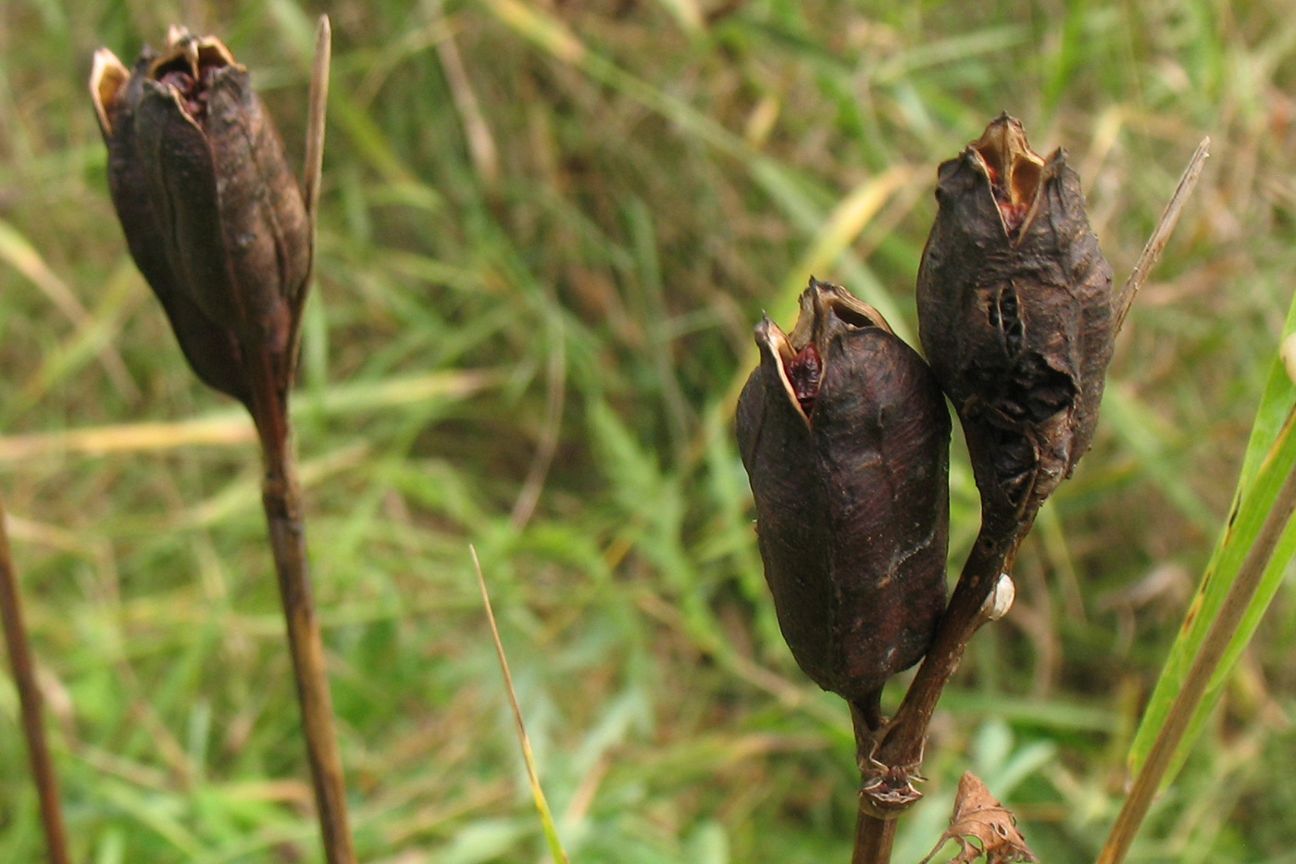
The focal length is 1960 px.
The point at (1042, 420) is how far from the camera in cm? Format: JSON
Answer:
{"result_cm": 17.9}
Out of the point at (1084, 305) and the point at (215, 159), which one is the farther away? Format: JSON
Answer:
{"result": "point at (215, 159)"}
I need the actual distance from the brown dried leaf at (982, 828) to the withered seed capsule at (846, 494), not the on-screen one. (Unit: cm) Format: JSON
Answer:
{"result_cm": 4.0}
Checking: how far is the brown dried leaf at (982, 828) from my camera right now in cm? Format: JSON
Answer:
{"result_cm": 19.4}
